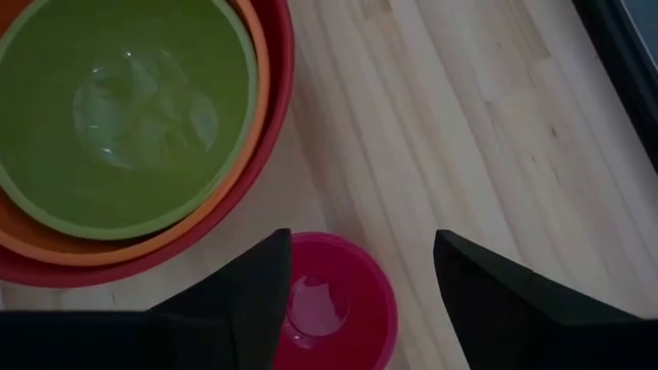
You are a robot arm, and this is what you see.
- How far to the left or right of where the gripper is pointing is the green bowl seen at <129, 76>?
- Left: 17.6 centimetres
- Up or down, and how much, to bring the fingers in line with the green bowl seen at <129, 76> in the wrist camera picture?
- Up: 4.5 centimetres
- What's the approach distance from the fingertips to the green bowl seen at <129, 76>?
- Approx. 18.8 centimetres
